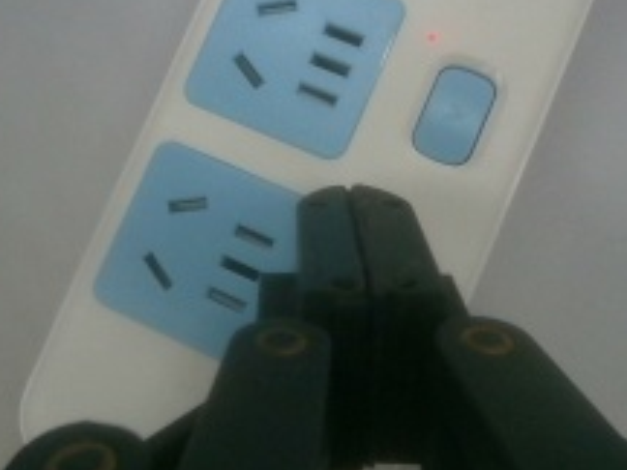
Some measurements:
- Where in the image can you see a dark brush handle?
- I can't see the dark brush handle here.
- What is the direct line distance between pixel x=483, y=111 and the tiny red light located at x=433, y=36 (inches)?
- 0.7 in
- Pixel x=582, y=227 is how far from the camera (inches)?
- 5.6 in from the camera.
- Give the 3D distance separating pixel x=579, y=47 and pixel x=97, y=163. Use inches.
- 4.6 in or so.
